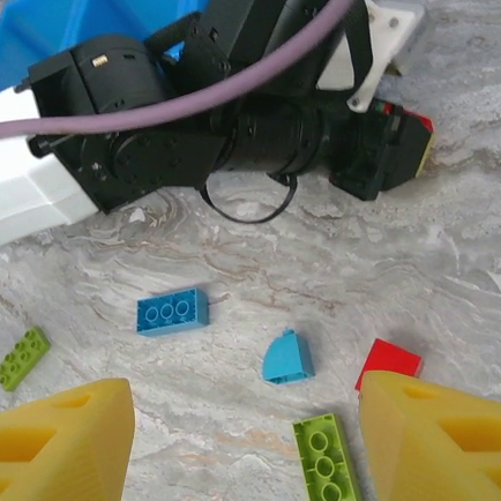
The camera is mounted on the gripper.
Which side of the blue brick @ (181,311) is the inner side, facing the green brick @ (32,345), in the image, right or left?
Left.
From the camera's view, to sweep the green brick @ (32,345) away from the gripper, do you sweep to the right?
No.
